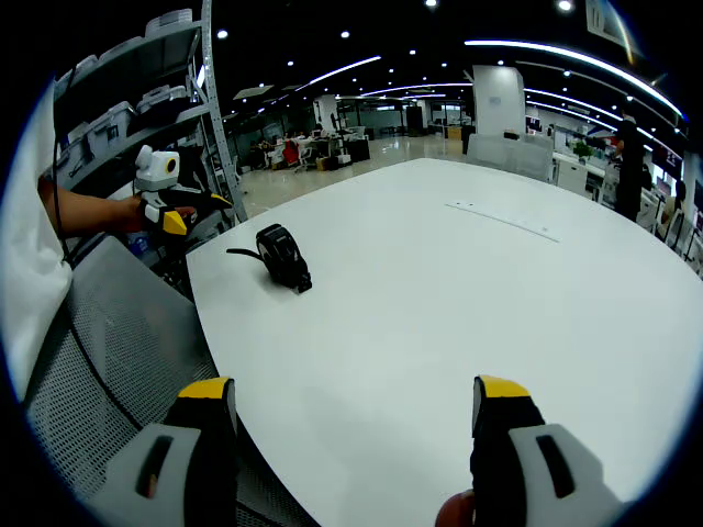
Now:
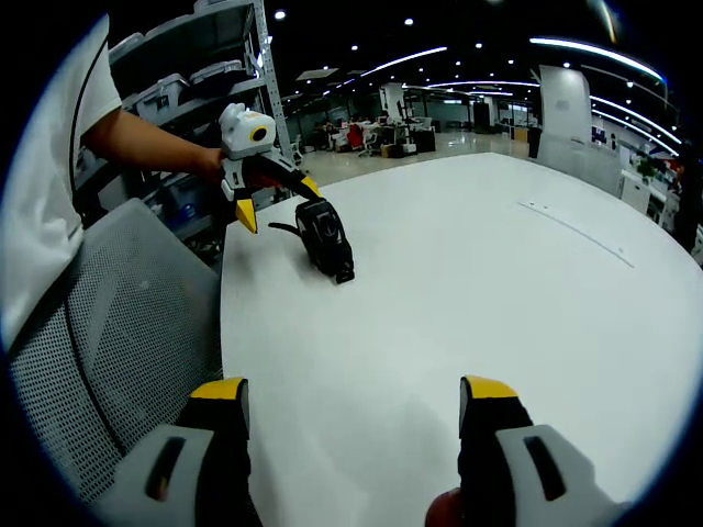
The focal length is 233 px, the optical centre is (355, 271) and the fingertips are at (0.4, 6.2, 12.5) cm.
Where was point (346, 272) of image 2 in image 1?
[305, 283]
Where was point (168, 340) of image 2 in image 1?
[157, 364]
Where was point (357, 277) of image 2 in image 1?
[314, 286]
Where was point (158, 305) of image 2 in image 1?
[143, 332]
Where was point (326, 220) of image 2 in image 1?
[284, 242]
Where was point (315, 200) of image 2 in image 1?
[273, 227]
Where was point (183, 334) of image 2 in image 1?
[170, 358]
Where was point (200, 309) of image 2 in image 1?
[180, 333]
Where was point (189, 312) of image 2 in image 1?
[171, 337]
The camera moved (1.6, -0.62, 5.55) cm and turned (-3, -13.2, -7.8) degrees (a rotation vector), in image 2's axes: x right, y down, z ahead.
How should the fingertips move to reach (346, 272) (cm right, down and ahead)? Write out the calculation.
In image 1: (305, 283)
Lens distortion: small
Without the rotation = (305, 283) rotated by (3, 13.2, 7.8) degrees = (359, 268)
Parallax in x = 359 − 346 = 13 px
Pixels from centre = 359 − 355 = 4 px
Depth = (focal length × move right − pixels from centre × move ahead) ÷ parallax = (233 × 1.6 − 4 × 5.55) ÷ 13 = (372.8 − 22.2) ÷ 13 = 350.6 ÷ 13 = 27.0 cm
Right of the camera = (x − centre x) × depth ÷ focal length = (346 − 355) × 27.0 ÷ 233 = -1.0 cm
Down from the camera = (y − centre y) × depth ÷ focal length = (272 − 271) × 27.0 ÷ 233 = 0.1 cm
Offset = (right, down, depth) − fingertips = (-1.0, 0.1, 27.0) − (0.4, 6.2, 12.5) = (-1.4, -6.1, 14.5) cm
Between the fingers? no
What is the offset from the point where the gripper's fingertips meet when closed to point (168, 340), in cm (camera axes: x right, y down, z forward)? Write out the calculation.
In image 1: (157, 364)
Lens distortion: too large to triangulate
Depth by eye ≈ 17.5 cm
Right of the camera ≈ -19.3 cm
Down from the camera ≈ 7.2 cm
Offset = (right, down, depth) − fingertips = (-19.3, 7.2, 17.5) − (0.4, 6.2, 12.5) = (-19.7, 1.0, 5.0) cm
Between the fingers? no
